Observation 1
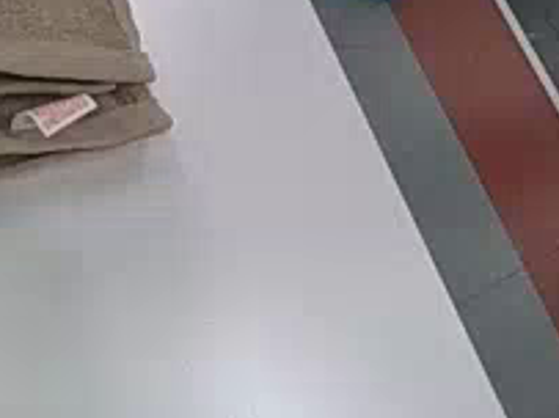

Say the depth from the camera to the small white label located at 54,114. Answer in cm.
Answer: The depth is 23.4 cm.
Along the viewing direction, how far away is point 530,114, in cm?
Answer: It's 253.0 cm away.
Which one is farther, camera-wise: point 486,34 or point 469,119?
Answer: Point 486,34 is deeper.
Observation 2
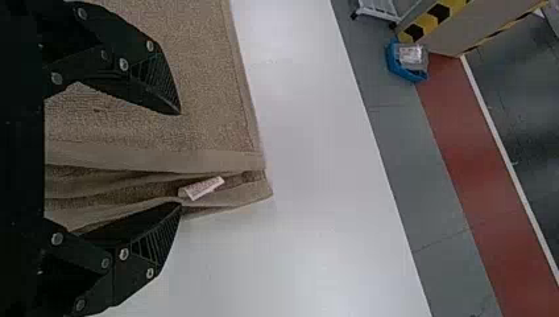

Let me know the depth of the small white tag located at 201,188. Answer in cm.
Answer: 21.1 cm.
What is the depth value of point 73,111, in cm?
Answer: That's 19.1 cm.
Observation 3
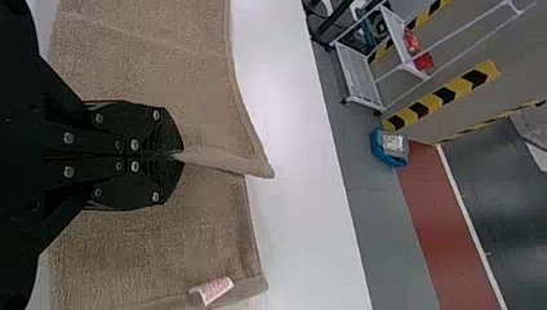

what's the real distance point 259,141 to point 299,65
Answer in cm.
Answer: 19.8 cm
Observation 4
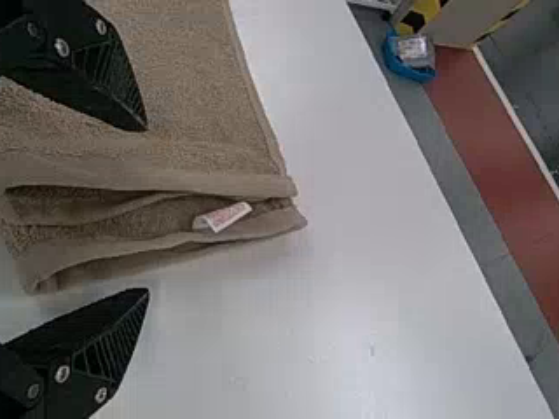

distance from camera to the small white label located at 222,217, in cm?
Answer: Approximately 23.7 cm.
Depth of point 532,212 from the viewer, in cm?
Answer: Roughly 213.1 cm.
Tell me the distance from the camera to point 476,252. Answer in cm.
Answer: I'd estimate 171.7 cm.
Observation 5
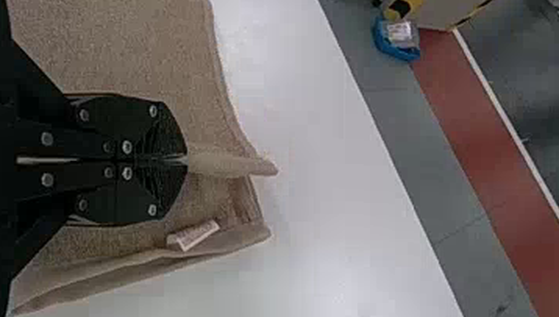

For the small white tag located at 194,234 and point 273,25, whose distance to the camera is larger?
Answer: My answer is point 273,25.
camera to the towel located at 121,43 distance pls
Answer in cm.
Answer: The depth is 28.2 cm.
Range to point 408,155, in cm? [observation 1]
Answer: I'd say 188.5 cm.
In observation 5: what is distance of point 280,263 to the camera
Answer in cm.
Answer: I'd estimate 27.4 cm.
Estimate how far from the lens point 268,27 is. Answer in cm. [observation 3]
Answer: About 47.4 cm from the camera.
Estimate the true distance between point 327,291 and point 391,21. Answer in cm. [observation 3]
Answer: roughly 204.2 cm
